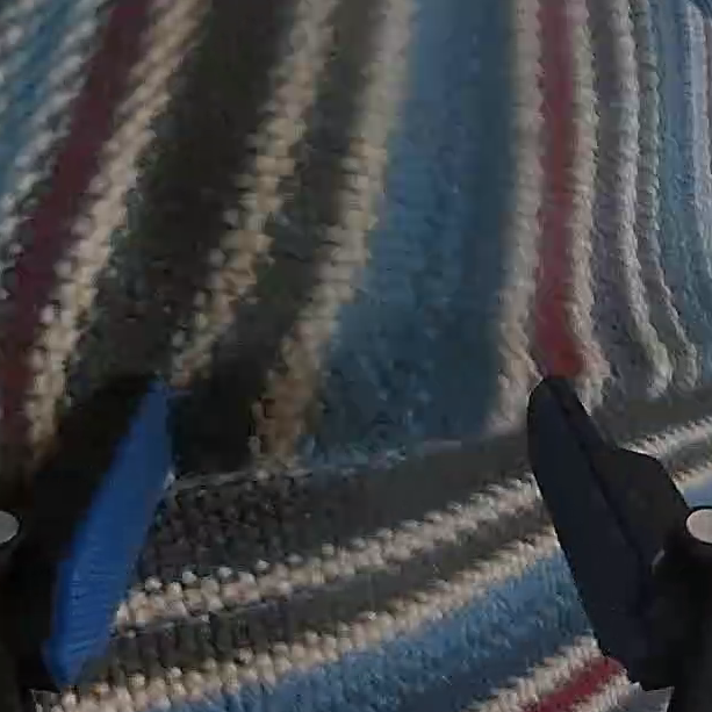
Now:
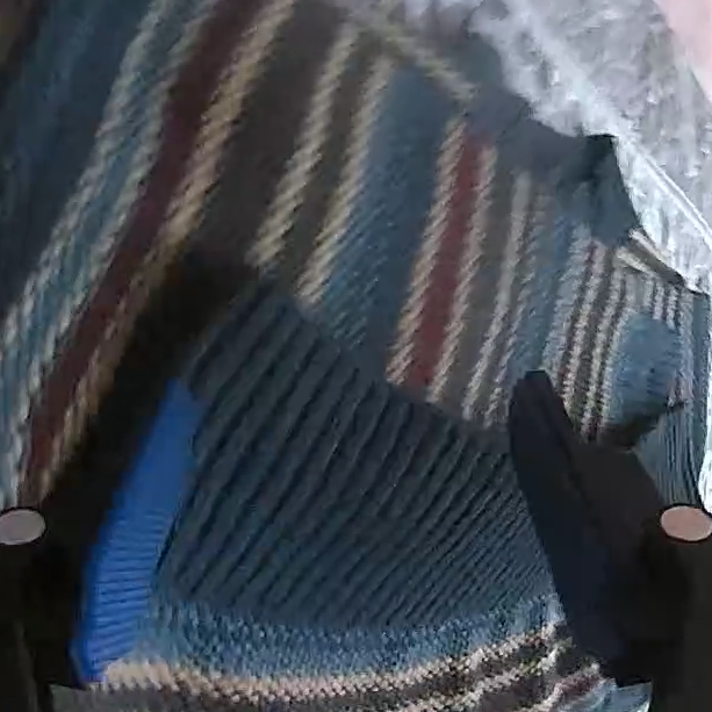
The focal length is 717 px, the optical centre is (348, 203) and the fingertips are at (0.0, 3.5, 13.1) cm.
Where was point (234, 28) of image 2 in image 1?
out of view
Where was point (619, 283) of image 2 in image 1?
out of view
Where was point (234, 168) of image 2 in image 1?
out of view
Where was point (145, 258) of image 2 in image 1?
[133, 73]
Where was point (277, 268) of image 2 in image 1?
[329, 61]
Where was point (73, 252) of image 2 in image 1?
[23, 78]
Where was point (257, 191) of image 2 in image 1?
out of view
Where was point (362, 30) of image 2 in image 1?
out of view
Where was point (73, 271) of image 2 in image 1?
[27, 104]
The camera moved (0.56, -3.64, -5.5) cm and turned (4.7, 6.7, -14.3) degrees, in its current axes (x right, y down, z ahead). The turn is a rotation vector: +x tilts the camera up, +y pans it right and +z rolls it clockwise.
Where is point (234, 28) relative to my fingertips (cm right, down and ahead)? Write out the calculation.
In image 1: out of view, so can't triangulate
Depth by eye ≈ 20.0 cm
Right of the camera ≈ -3.3 cm
Down from the camera ≈ -5.0 cm
Offset = (right, down, depth) − fingertips = (-3.3, -5.0, 20.0) − (0.0, 3.5, 13.1) = (-3.3, -8.5, 6.9) cm
If I closed now, would that point be between the fingertips? no
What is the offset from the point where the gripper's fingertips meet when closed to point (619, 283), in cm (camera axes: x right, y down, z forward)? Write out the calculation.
In image 1: out of view, so can't triangulate
Depth by eye ≈ 35.8 cm
Right of the camera ≈ 14.3 cm
Down from the camera ≈ 4.3 cm
Offset = (right, down, depth) − fingertips = (14.3, 4.3, 35.8) − (0.0, 3.5, 13.1) = (14.3, 0.8, 22.7) cm
If I closed now, would that point be between the fingertips? no
